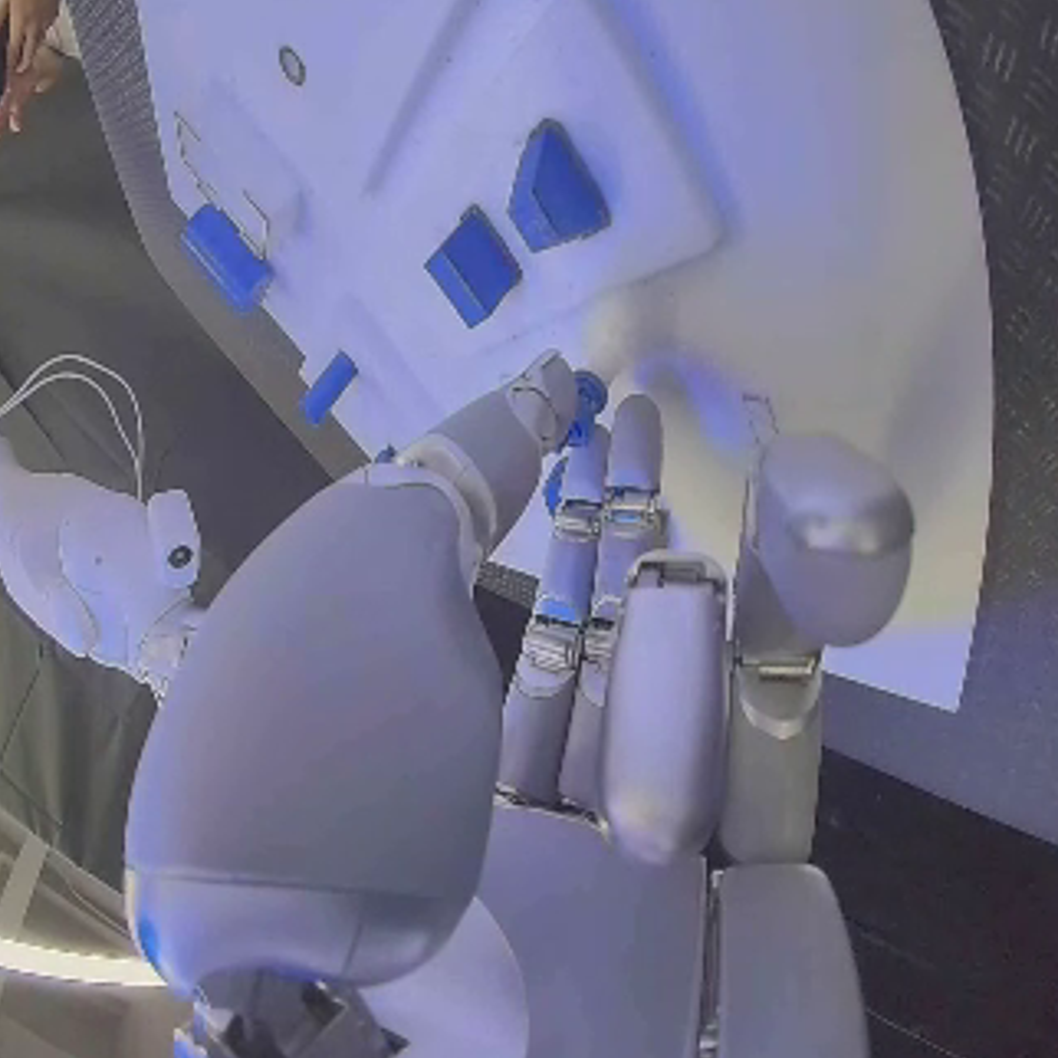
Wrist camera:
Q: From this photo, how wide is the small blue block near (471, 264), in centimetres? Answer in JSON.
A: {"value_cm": 2.0}
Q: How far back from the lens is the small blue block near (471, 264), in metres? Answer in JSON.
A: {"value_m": 0.116}
